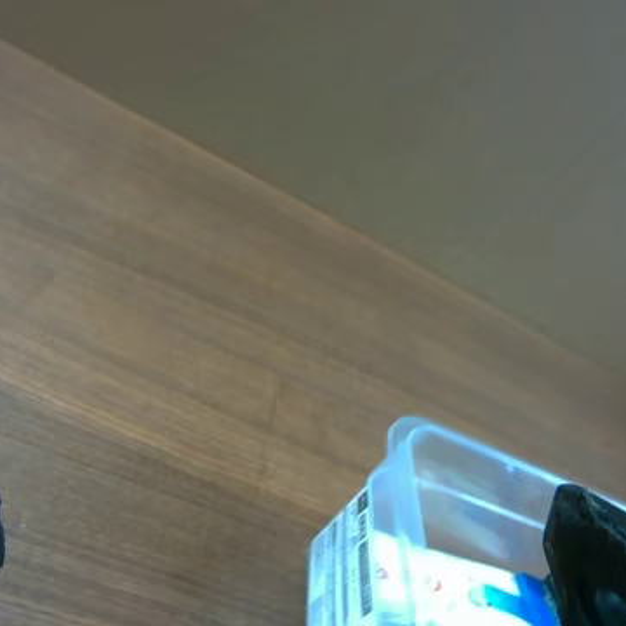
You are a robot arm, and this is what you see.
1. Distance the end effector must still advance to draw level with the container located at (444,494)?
145 mm
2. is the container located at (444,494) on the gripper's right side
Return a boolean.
true
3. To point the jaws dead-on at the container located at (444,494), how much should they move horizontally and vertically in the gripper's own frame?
right 85 mm, down 135 mm
